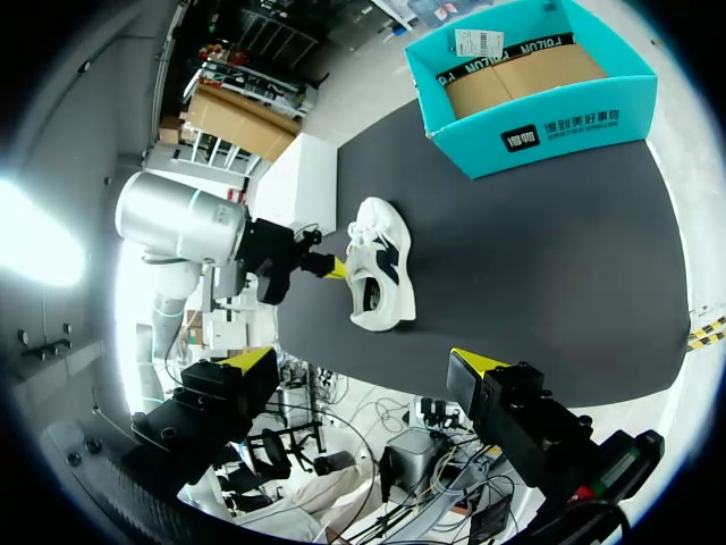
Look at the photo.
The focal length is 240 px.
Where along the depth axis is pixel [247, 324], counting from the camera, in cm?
361.8cm.
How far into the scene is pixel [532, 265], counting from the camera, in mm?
310mm.
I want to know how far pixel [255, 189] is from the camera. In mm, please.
4300mm.
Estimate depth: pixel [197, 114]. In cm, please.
229.7cm.
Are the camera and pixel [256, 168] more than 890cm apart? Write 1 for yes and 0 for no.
0
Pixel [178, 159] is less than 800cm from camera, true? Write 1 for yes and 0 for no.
1
